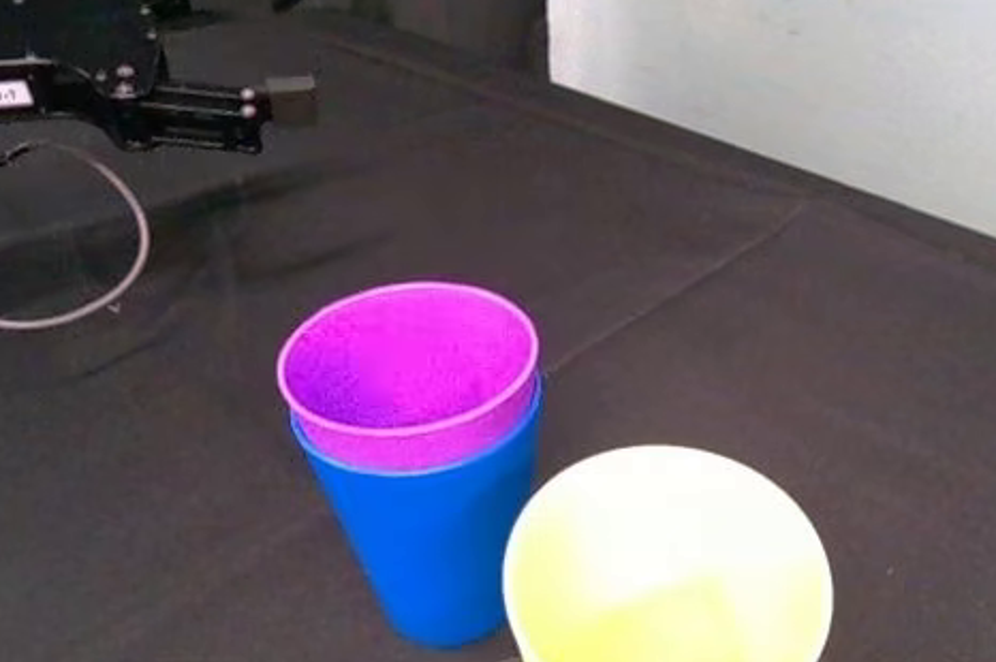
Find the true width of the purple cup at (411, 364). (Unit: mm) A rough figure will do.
about 62mm

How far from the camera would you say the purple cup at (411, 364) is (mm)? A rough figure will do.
about 241mm

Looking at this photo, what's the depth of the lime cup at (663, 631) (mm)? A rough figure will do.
about 186mm

